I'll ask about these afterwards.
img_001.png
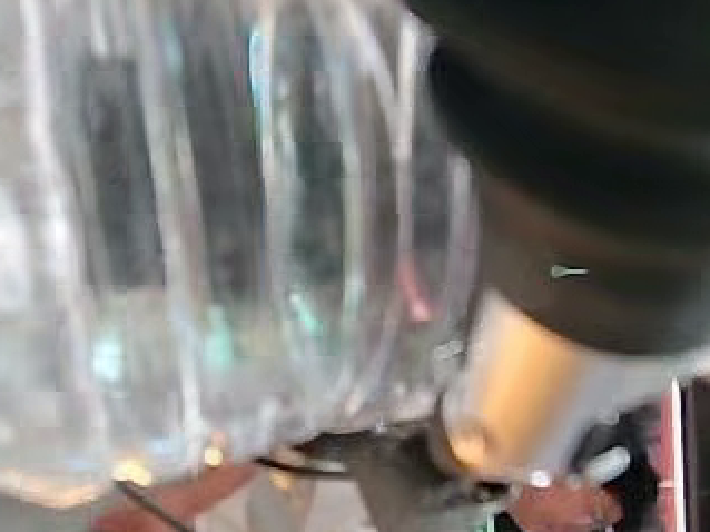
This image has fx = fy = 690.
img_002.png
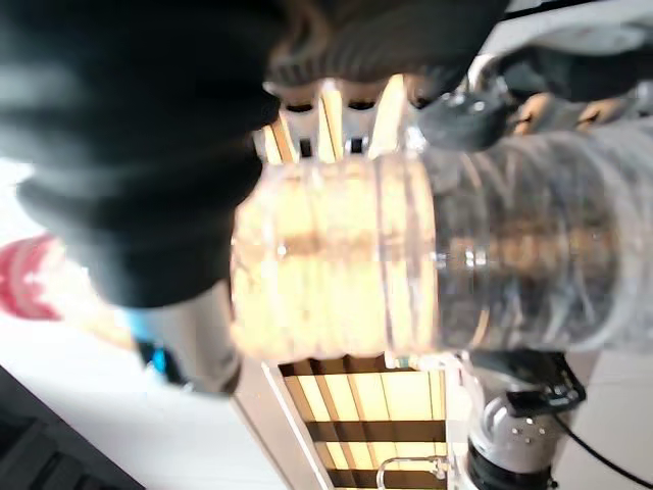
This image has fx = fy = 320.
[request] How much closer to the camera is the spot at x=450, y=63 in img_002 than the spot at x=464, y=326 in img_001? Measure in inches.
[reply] 1.7 inches
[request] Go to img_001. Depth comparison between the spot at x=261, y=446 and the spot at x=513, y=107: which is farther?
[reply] The spot at x=261, y=446
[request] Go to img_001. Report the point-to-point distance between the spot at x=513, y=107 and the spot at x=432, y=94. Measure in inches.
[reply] 0.4 inches
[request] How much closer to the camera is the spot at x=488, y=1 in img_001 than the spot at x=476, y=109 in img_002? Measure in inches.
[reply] 1.7 inches
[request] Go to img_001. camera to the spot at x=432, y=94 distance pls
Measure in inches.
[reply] 3.1 inches
